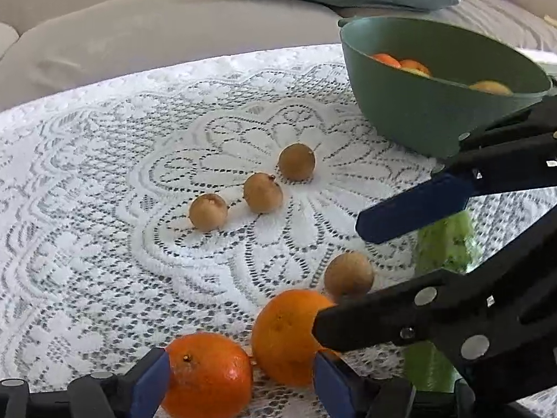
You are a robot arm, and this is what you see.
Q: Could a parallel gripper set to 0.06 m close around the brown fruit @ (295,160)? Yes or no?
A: yes
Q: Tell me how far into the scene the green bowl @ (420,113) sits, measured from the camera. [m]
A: 0.270
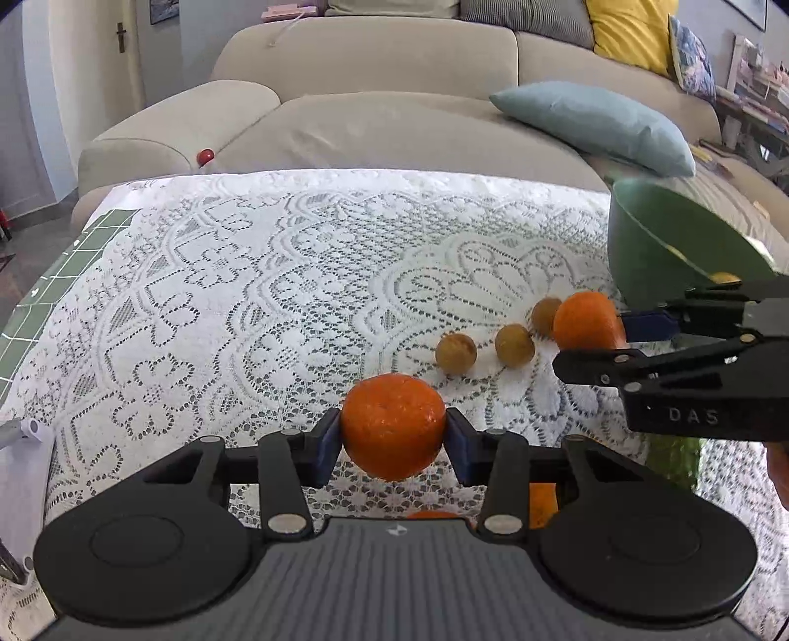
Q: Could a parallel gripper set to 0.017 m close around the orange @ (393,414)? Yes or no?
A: no
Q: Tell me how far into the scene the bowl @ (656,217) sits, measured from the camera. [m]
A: 0.311
